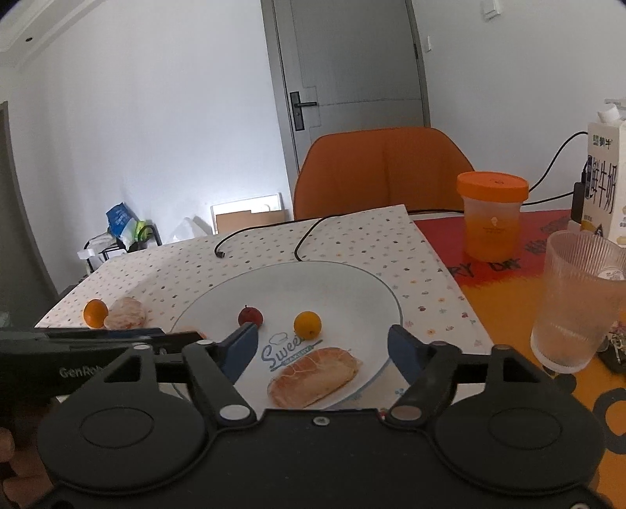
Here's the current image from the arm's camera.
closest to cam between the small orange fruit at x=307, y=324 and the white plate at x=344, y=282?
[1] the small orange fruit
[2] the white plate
1

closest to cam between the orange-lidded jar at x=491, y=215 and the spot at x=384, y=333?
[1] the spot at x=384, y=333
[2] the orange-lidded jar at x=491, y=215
1

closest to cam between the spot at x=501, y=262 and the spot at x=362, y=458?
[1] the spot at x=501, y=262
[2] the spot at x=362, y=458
2

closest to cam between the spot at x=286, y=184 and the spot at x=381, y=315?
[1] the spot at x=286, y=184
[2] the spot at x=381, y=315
2

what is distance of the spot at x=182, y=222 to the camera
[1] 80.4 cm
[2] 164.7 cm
2

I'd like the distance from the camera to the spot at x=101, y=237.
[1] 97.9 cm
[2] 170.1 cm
2

